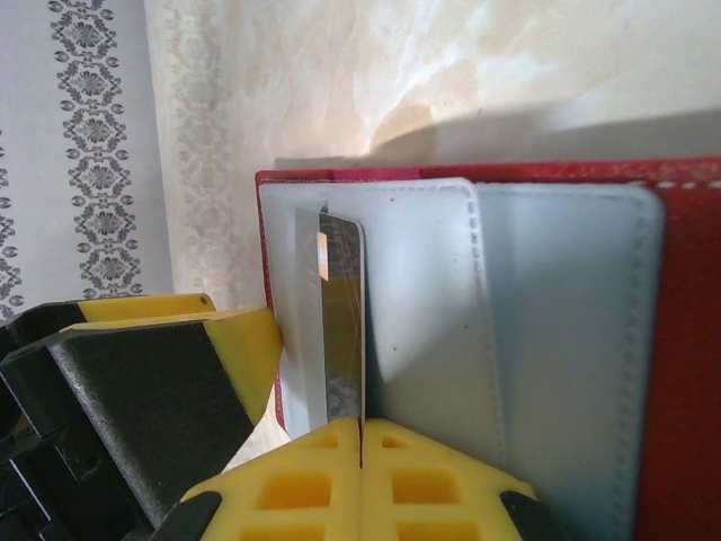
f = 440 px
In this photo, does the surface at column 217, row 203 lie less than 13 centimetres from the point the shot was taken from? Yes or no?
no
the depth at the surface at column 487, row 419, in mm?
about 78 millimetres
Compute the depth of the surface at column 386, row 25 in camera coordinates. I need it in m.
about 0.096 metres
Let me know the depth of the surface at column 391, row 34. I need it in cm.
about 9.5 centimetres
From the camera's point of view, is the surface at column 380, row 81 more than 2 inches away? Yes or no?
yes
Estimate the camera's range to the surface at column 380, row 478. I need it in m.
about 0.068 metres
